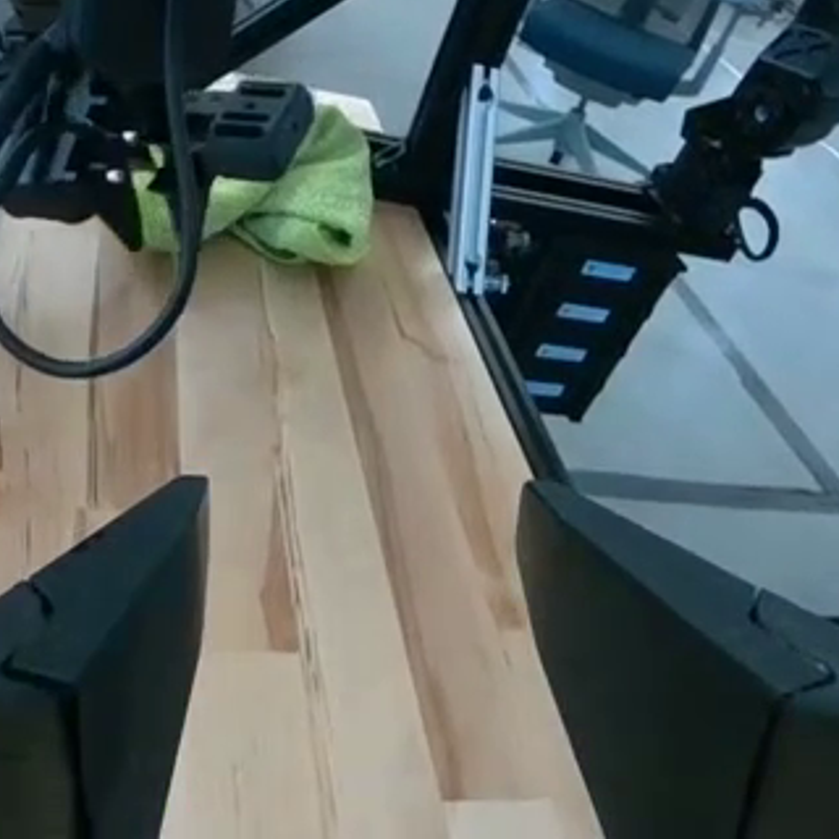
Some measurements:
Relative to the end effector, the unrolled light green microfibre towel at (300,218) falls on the left.
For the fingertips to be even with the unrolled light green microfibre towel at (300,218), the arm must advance 39.5 cm.
